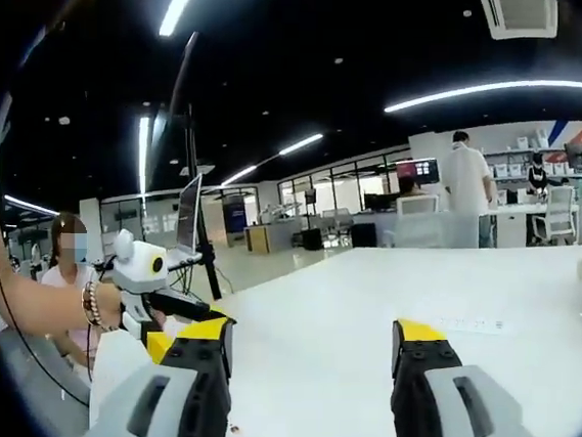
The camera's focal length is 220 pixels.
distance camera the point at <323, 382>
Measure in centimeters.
Somewhere near 23.5 centimeters.

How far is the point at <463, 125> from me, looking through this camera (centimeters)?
Roughly 369.5 centimeters.

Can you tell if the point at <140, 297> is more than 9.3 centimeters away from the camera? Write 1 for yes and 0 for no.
1

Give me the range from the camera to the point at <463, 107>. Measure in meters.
About 3.085 meters from the camera.

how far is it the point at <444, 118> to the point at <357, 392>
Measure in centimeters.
Approximately 551.8 centimeters.

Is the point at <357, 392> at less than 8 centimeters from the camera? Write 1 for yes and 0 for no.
0

